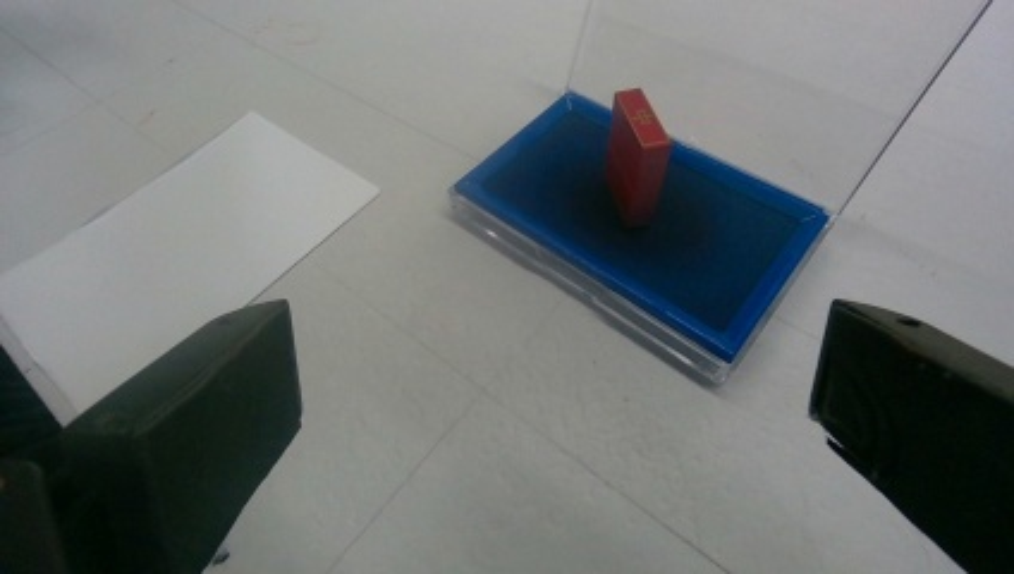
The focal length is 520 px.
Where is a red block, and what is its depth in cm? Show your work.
Position in the image: (639, 139)
Endpoints: (639, 89), (639, 226)
Size in pixels = 226 - 89 = 137 px
True size ~ 5.1 cm
Distance = focal length * true size / size in pixels = 520 * 5.1 / 137 = 19.4 cm
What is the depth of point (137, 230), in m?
0.246
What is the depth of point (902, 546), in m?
0.156
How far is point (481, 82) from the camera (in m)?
0.293
